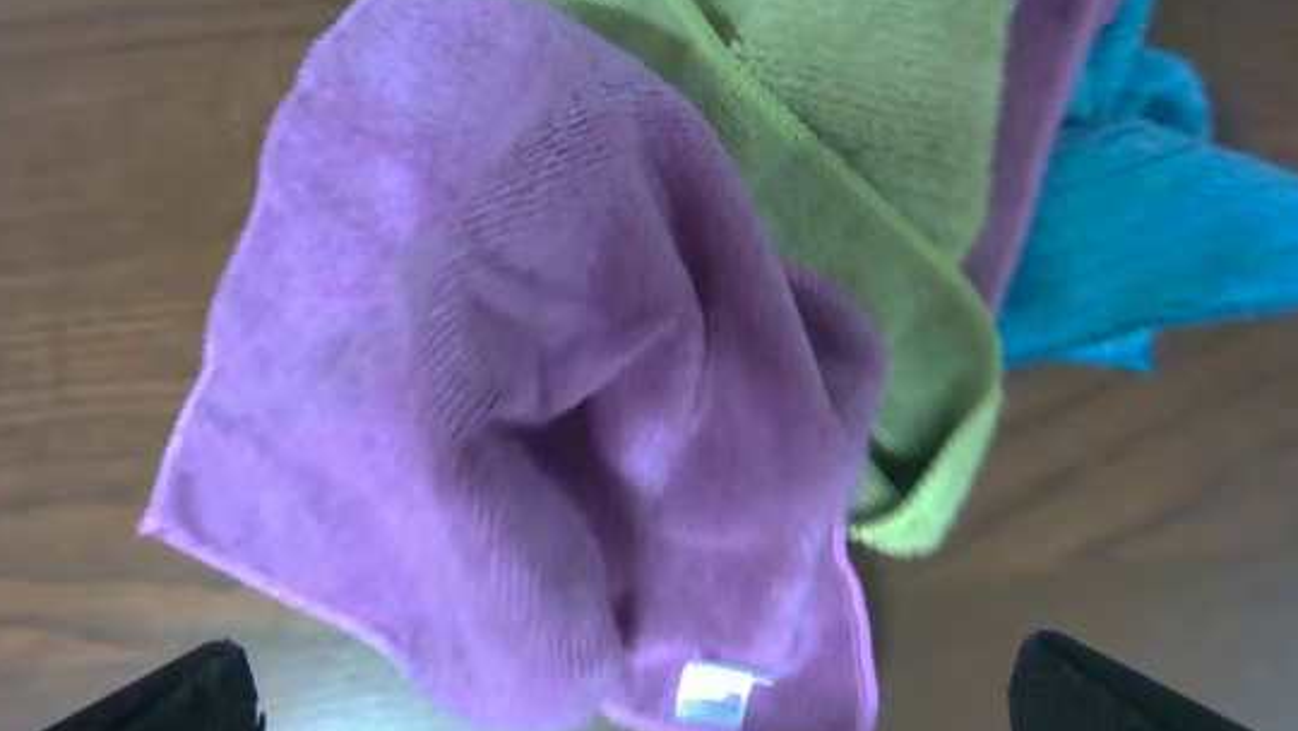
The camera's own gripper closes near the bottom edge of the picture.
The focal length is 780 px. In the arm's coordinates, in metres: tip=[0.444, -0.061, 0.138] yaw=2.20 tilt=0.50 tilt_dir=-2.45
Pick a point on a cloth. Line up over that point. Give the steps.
Cloth: pixel (515, 455)
Going straight down, the gripper lands at: (632, 575)
Offset right in the picture: about -0.023 m
Offset up in the picture: about 0.031 m
Picture right, in the arm's axes = (cos(yaw), sin(yaw)) = (cos(2.20), sin(2.20)) = (-0.589, 0.808)
Picture up, in the arm's axes = (-sin(yaw), cos(yaw)) = (-0.808, -0.589)
Move = offset right * picture right + offset up * picture up = -0.023 * (-0.589, 0.808) + 0.031 * (-0.808, -0.589) = (-0.012, -0.037) m
New position = tip + move = (0.444, -0.061) + (-0.012, -0.037) = (0.432, -0.098) m
Distance to move = sqrt((-0.012)^2 + (-0.037)^2) = 0.039 m
Lined up before the move (within 0.02 m)? 0.039 >= 0.02, so no
